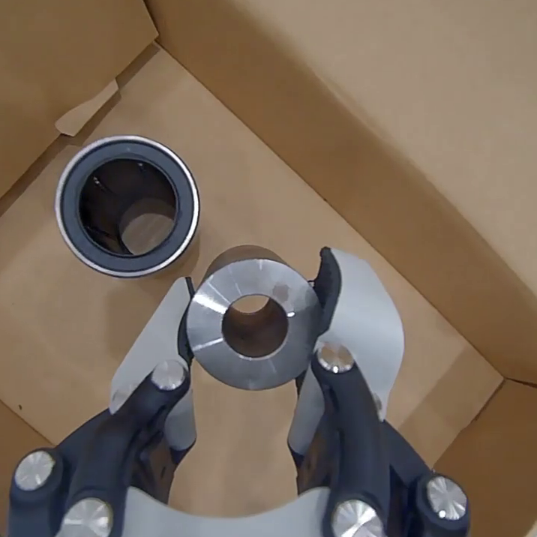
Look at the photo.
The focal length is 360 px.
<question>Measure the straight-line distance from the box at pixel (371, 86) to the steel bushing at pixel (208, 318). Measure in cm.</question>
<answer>10.5 centimeters.</answer>
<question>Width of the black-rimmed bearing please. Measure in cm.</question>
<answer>5.0 centimeters.</answer>
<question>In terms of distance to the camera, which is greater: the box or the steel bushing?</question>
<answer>The box.</answer>
